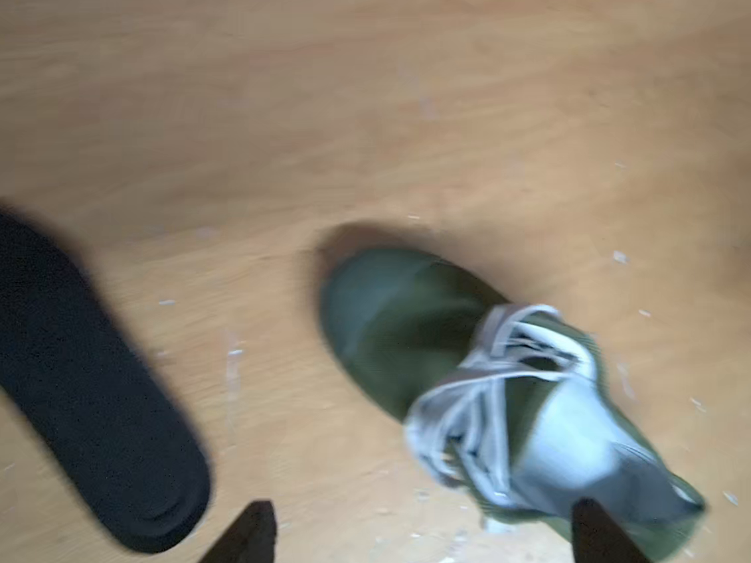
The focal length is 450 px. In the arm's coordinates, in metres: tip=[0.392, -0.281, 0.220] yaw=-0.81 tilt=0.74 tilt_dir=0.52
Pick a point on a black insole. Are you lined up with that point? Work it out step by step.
Black insole: at (23, 316)
Going straight down, the gripper lands at: (344, 429)
Offset right in the image ≈ -0.195 m
Offset up in the image ≈ 0.065 m
Image right, in the arm's axes = (cos(yaw), sin(yaw)) = (cos(-0.81), sin(-0.81)) = (0.689, -0.724)
Image up, in the arm's axes = (-sin(yaw), cos(yaw)) = (0.724, 0.689)
Move = offset right × image right + offset up × image up = -0.195 × (0.689, -0.724) + 0.065 × (0.724, 0.689) = (-0.087, 0.186) m
Target = tip + move = (0.392, -0.281) + (-0.087, 0.186) = (0.305, -0.095) m
Distance to move = √((-0.087)² + 0.186²) = 0.205 m
Lined up (within 0.02 m)? 0.205 ≥ 0.02, so no
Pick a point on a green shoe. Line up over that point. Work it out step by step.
Green shoe: at (488, 376)
Going straight down, the gripper lands at: (344, 429)
Offset right in the image ≈ 0.062 m
Offset up in the image ≈ 0.029 m
Image right, in the arm's axes = (cos(yaw), sin(yaw)) = (cos(-0.81), sin(-0.81)) = (0.689, -0.724)
Image up, in the arm's axes = (-sin(yaw), cos(yaw)) = (0.724, 0.689)
Move = offset right × image right + offset up × image up = 0.062 × (0.689, -0.724) + 0.029 × (0.724, 0.689) = (0.064, -0.025) m
Target = tip + move = (0.392, -0.281) + (0.064, -0.025) = (0.456, -0.306) m
Distance to move = √(0.064² + (-0.025)²) = 0.069 m
Already lined up (within 0.02 m)? 0.069 ≥ 0.02, so no
